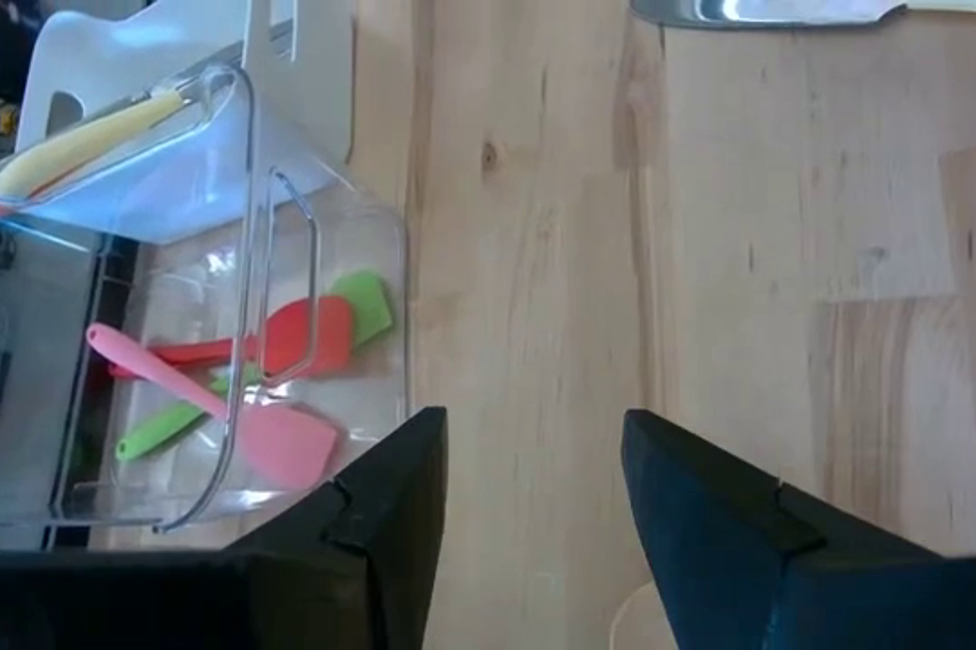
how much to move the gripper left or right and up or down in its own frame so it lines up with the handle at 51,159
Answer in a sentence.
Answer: To center the handle at 51,159 on the tool axis, the gripper moves 246 mm left and 35 mm up.
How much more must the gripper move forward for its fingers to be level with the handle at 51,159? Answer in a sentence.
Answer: The approach depth from the fingertips to the handle at 51,159 is about 230 mm.
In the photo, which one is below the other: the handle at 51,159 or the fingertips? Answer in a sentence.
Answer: The fingertips appear below the handle at 51,159 in the photo.
